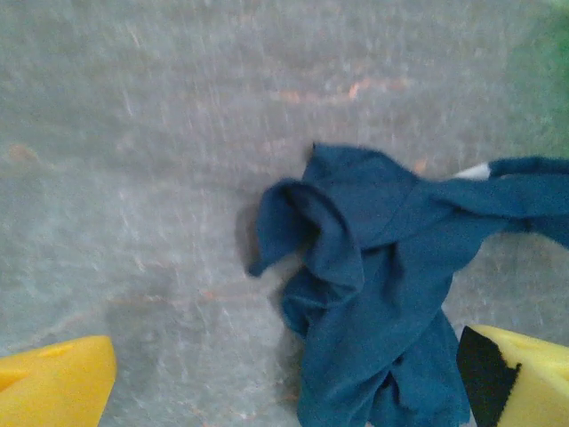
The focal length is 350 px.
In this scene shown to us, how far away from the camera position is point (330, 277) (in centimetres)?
27.1

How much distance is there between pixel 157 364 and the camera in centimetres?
26.8

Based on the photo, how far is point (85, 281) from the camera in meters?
0.262

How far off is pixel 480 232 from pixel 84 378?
1.204ft

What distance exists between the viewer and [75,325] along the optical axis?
25.4cm

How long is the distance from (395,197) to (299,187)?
0.106m

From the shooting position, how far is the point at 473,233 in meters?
0.348

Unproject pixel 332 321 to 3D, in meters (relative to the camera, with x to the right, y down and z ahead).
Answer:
(0.043, 0.088, 0.287)

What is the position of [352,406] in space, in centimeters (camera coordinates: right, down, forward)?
(5.5, 14.7, 26.5)

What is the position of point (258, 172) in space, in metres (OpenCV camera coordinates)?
(-0.020, -0.039, 0.325)

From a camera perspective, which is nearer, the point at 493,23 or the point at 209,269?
the point at 209,269

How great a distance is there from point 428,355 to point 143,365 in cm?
23.9

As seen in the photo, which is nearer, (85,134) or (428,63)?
(85,134)

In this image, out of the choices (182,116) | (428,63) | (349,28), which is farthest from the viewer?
(428,63)

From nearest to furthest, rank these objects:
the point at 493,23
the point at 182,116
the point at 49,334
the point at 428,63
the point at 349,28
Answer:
the point at 49,334, the point at 182,116, the point at 349,28, the point at 428,63, the point at 493,23

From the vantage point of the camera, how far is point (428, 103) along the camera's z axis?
41.6cm

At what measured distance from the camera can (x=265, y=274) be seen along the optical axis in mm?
310

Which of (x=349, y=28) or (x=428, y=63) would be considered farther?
(x=428, y=63)

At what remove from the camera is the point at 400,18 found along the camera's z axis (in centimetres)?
42.7

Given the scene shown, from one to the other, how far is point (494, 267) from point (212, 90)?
367 millimetres

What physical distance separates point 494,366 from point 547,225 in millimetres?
365

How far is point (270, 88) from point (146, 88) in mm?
117

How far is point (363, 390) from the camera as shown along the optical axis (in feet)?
0.882
